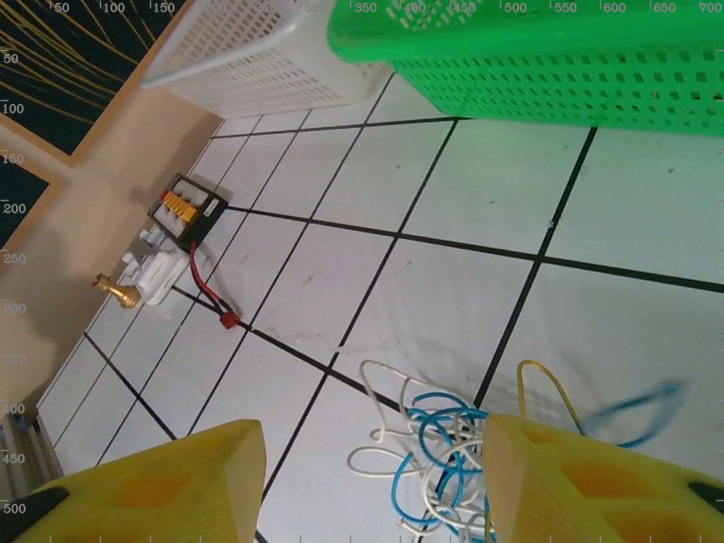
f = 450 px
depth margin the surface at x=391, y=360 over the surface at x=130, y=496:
188 mm.
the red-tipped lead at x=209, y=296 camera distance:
386 mm.
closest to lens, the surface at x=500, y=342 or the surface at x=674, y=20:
The surface at x=674, y=20.
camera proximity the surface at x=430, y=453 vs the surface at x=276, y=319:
The surface at x=430, y=453.
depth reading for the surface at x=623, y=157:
229 mm.
